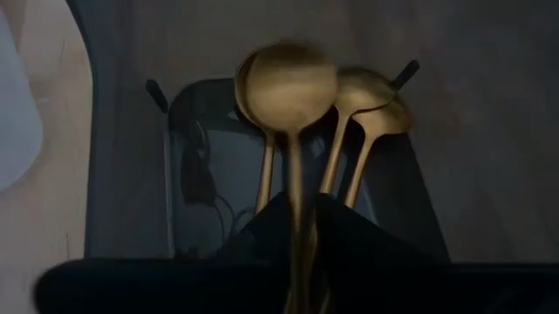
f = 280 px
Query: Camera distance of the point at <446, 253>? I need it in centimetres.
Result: 12.8 cm
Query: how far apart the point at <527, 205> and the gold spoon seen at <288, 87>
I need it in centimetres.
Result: 13.7 cm
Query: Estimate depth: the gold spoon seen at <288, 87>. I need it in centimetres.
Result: 12.5 cm
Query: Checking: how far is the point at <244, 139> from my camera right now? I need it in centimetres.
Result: 13.5 cm
